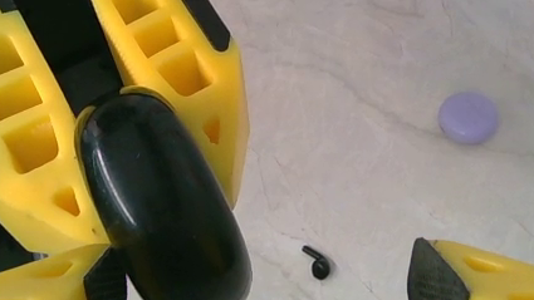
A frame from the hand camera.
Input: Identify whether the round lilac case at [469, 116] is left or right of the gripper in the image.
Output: right
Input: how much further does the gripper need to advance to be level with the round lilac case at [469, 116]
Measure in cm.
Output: 31.5
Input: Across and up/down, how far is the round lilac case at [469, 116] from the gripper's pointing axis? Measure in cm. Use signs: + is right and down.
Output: (18.5, 15.0)
